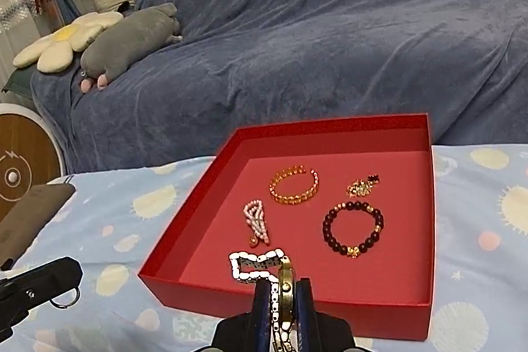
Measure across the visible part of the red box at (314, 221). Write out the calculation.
Actual span ≈ 25.0 cm
Endpoints: (176, 215), (434, 228)
Span in pixels = √((434 − 176)² + (228 − 215)²) = 258 px
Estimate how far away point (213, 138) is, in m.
0.97
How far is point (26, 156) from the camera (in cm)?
101.0
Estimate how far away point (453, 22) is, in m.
0.72
